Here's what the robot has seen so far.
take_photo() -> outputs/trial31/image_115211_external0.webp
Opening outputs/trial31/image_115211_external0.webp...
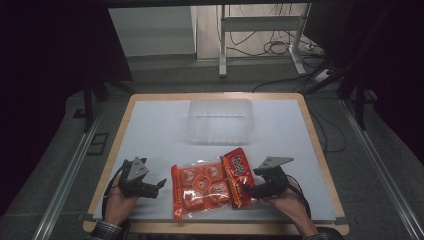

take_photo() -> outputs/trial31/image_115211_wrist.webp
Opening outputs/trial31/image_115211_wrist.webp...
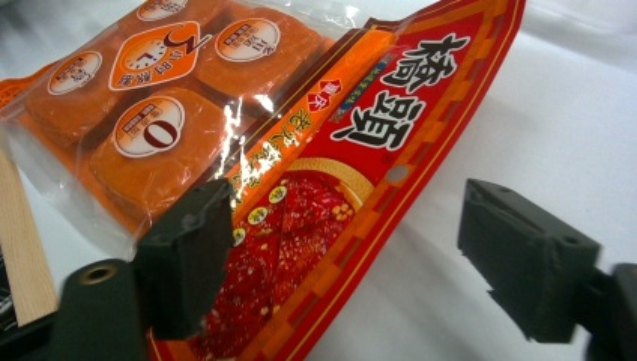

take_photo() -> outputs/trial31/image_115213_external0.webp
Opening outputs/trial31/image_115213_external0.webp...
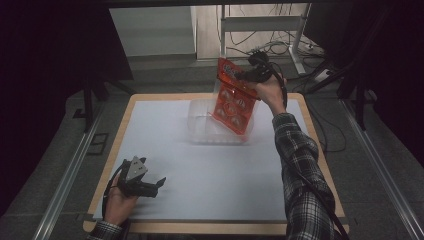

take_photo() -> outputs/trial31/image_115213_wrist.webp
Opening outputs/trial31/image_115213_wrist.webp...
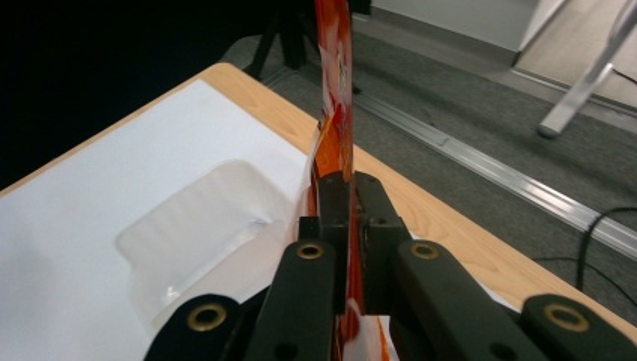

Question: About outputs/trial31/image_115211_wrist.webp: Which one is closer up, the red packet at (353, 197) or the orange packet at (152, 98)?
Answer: red packet

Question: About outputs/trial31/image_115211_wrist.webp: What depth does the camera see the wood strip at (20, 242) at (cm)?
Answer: 16.3

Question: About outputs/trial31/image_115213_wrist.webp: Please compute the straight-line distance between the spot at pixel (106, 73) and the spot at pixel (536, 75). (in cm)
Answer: 169.0

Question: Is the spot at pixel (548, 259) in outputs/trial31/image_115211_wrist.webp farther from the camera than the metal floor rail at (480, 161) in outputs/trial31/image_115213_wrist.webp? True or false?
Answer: False.

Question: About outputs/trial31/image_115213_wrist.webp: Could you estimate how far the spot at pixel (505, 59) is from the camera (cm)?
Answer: 143.1

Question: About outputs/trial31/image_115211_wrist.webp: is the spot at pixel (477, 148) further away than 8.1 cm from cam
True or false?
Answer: True.

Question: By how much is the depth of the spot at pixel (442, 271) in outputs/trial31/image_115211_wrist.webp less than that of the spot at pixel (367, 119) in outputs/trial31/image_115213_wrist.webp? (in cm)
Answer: 122.0

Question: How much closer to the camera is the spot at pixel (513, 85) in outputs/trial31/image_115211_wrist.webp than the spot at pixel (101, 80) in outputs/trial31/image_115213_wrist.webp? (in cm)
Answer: 95.2

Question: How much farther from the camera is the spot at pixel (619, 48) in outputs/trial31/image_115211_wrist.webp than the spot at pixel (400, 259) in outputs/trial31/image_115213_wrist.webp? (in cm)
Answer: 8.9

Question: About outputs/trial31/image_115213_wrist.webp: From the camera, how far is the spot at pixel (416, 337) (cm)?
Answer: 6.3

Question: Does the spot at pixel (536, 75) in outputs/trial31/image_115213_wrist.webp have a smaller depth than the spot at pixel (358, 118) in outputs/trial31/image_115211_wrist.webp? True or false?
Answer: False.

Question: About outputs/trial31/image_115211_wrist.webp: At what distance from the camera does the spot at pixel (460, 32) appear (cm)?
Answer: 13.7

